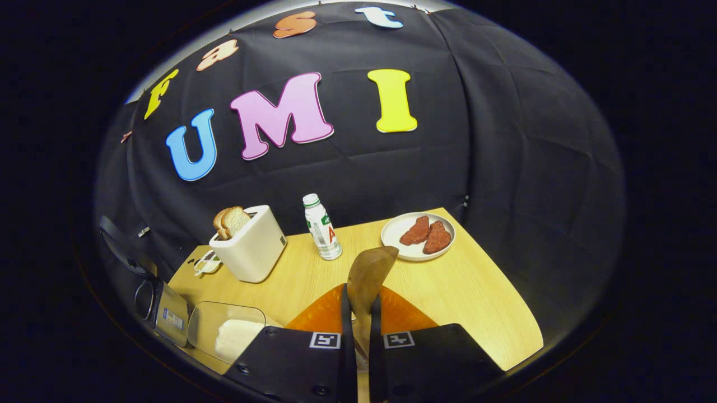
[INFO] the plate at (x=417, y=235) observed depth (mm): 471
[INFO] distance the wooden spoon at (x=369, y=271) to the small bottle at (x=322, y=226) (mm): 339
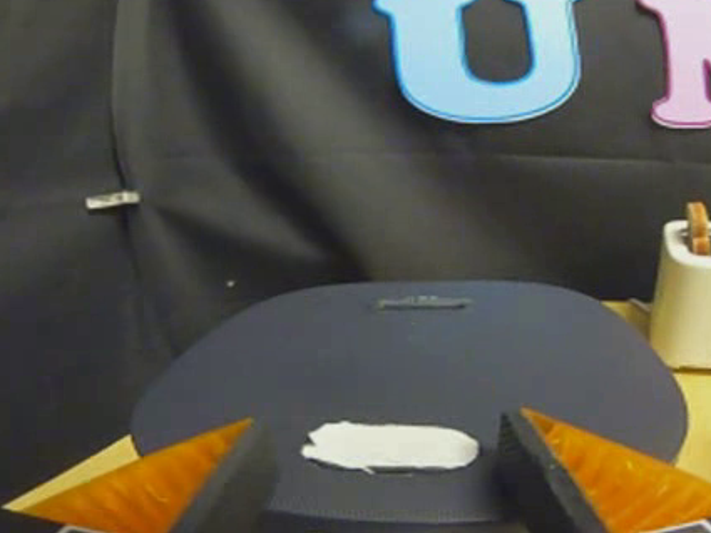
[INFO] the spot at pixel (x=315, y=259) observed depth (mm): 940
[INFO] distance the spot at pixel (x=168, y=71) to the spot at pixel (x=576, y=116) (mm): 722
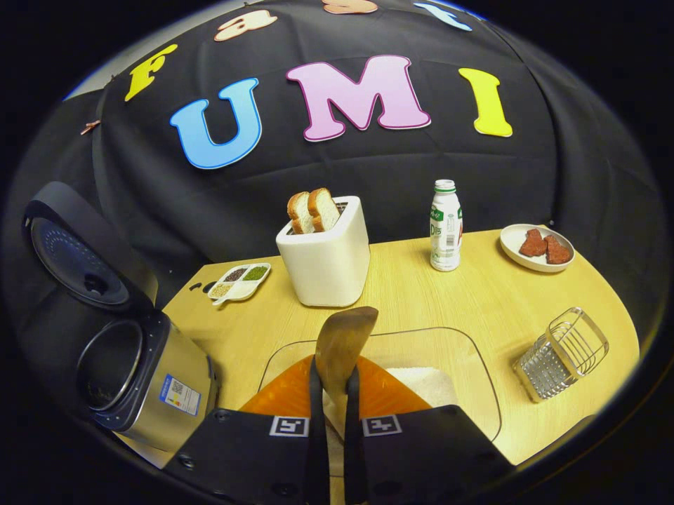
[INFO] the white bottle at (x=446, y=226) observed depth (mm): 386
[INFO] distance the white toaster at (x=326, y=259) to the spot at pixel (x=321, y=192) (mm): 139
